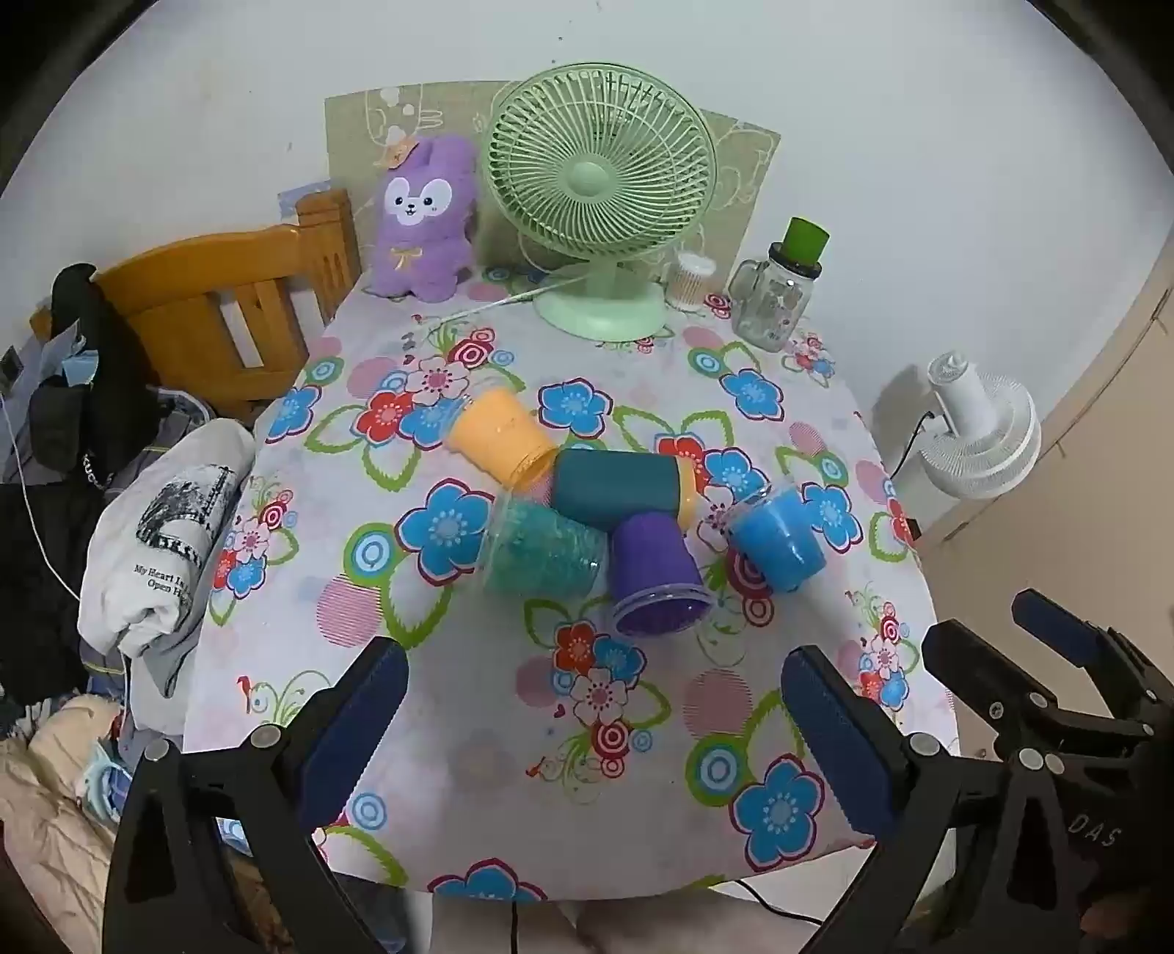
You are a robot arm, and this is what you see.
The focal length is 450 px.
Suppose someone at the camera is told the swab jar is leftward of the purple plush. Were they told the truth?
no
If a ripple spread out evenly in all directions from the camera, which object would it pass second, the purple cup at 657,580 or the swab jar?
the swab jar
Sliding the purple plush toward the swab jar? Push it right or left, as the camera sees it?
right
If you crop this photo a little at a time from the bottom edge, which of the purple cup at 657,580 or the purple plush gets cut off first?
the purple cup
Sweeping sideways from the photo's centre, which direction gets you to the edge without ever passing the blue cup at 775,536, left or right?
left
